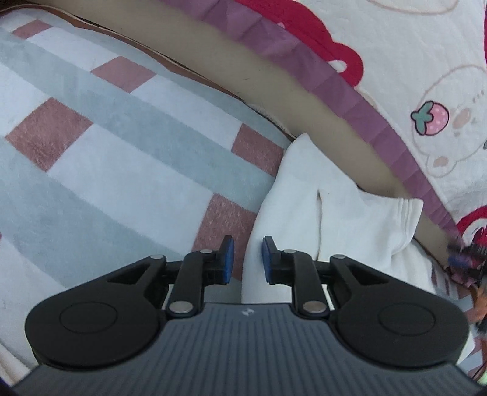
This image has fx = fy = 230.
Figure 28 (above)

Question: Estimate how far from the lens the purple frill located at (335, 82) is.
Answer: Looking through the camera, the purple frill located at (335, 82) is about 0.268 m away.

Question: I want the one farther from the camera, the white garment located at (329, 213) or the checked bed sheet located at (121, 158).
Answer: Comparing the white garment located at (329, 213) with the checked bed sheet located at (121, 158), the object at greater depth is the white garment.

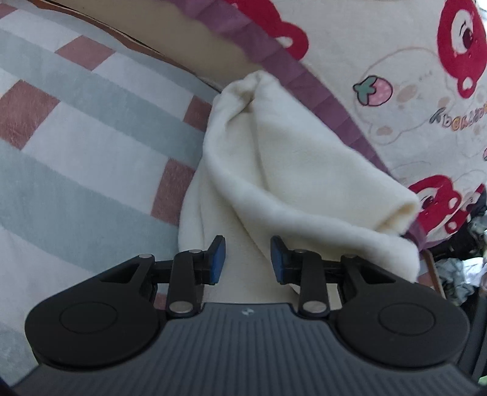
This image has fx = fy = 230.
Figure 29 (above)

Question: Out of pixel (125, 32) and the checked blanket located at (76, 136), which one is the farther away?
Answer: Looking at pixel (125, 32) and the checked blanket located at (76, 136), the one further back is pixel (125, 32).

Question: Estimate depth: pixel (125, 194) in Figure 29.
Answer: The estimated depth of pixel (125, 194) in Figure 29 from the camera is 0.177 m.

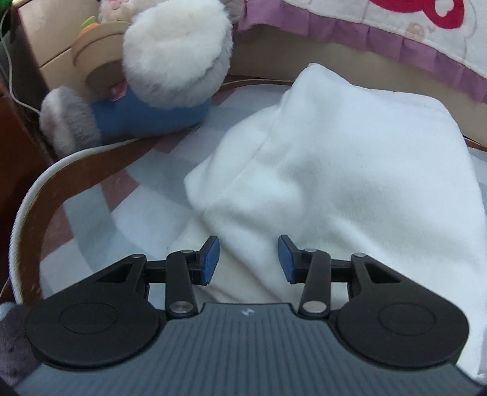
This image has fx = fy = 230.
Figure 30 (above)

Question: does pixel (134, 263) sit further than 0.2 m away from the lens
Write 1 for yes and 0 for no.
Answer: 0

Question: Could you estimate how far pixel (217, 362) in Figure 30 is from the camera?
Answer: In camera coordinates, pixel (217, 362) in Figure 30 has a depth of 0.041 m.

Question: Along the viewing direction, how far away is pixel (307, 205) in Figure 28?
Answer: The distance between the lens and pixel (307, 205) in Figure 28 is 0.235 m.

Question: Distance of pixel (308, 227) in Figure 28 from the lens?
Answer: The distance between the lens and pixel (308, 227) in Figure 28 is 0.221 m.

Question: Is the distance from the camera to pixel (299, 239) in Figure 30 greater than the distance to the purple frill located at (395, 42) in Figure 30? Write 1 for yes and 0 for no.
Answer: 0

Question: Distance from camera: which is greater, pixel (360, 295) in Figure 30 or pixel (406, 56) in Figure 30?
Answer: From the camera's viewpoint, the farther of pixel (360, 295) in Figure 30 and pixel (406, 56) in Figure 30 is pixel (406, 56) in Figure 30.

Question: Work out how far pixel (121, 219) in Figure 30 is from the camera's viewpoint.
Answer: The distance between the camera and pixel (121, 219) in Figure 30 comes out to 0.254 m.

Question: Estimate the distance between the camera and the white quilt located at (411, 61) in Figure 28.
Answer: From where the picture was taken, the white quilt located at (411, 61) in Figure 28 is about 0.211 m away.

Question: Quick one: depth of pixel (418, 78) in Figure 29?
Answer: Pixel (418, 78) in Figure 29 sits 0.283 m from the camera.

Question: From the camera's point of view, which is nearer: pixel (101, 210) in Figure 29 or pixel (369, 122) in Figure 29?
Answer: From the camera's viewpoint, the closer of pixel (101, 210) in Figure 29 and pixel (369, 122) in Figure 29 is pixel (101, 210) in Figure 29.

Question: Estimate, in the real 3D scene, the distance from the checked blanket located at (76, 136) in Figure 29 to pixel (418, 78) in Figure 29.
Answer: The checked blanket located at (76, 136) in Figure 29 and pixel (418, 78) in Figure 29 are 0.512 m apart.

